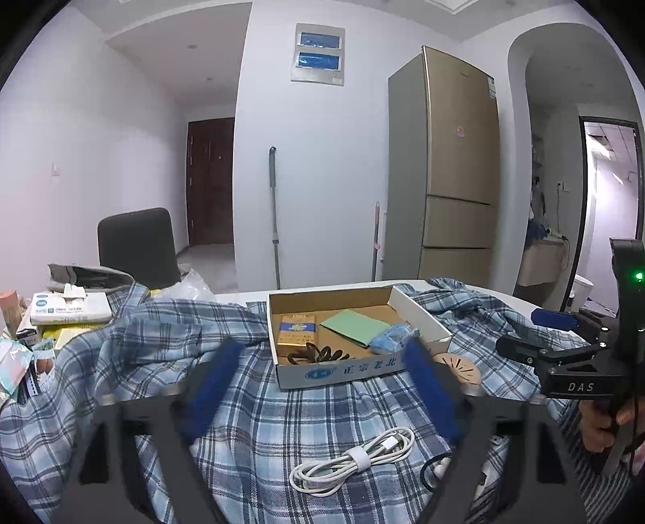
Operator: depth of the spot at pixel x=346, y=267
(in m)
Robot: 1.602
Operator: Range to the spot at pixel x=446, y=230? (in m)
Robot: 1.102
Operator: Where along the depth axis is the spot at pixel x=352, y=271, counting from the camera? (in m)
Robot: 1.620
